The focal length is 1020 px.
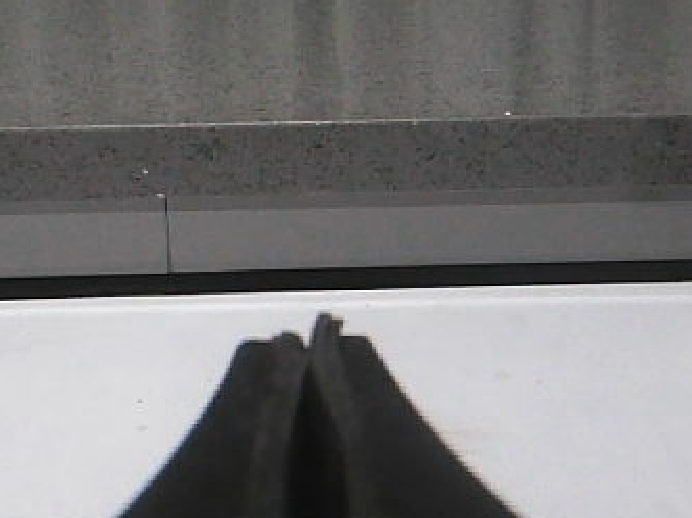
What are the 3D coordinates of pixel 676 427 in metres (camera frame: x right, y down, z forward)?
(0.137, 0.069, 0.445)

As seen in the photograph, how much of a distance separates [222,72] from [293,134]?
104mm

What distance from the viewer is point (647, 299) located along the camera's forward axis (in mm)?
540

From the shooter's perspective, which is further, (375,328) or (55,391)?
(375,328)

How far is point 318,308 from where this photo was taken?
0.535 m

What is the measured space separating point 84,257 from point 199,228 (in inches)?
2.52

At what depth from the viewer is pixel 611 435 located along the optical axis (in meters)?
0.439

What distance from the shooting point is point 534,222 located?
1.794 feet

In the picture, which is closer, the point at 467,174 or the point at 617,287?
the point at 467,174

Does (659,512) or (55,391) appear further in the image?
(55,391)

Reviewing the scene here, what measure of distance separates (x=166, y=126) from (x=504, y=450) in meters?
0.222

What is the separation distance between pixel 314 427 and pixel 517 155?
42.2 centimetres

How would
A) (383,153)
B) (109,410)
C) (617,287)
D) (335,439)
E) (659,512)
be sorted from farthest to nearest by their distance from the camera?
(617,287) → (383,153) → (109,410) → (659,512) → (335,439)

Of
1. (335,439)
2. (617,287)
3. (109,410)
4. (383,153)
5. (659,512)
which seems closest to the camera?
(335,439)

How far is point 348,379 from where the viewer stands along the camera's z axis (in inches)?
4.20

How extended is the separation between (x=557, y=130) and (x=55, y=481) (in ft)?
0.934

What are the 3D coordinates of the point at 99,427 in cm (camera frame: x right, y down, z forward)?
(-10.6, 7.2, 44.4)

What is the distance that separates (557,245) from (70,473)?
279 mm

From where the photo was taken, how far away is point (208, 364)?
488 mm

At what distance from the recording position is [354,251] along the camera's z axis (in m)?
0.554

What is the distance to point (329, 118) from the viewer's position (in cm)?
51.2

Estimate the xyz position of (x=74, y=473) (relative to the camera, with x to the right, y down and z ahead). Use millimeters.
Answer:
(-109, 86, 418)

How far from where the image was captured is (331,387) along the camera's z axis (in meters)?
0.105
